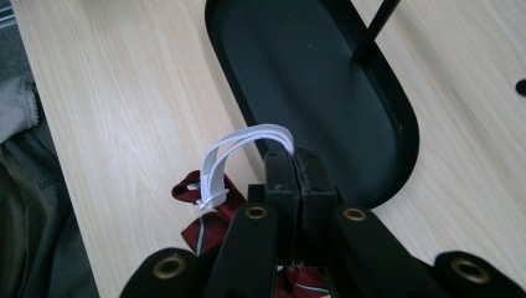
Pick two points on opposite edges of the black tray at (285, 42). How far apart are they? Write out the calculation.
True size ≈ 17.4 cm
Opposite edges: (238, 103), (408, 103)
Size in pixels = 408 - 238 = 170 px
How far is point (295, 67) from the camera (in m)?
0.302
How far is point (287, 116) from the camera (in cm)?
29.0
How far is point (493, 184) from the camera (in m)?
0.277
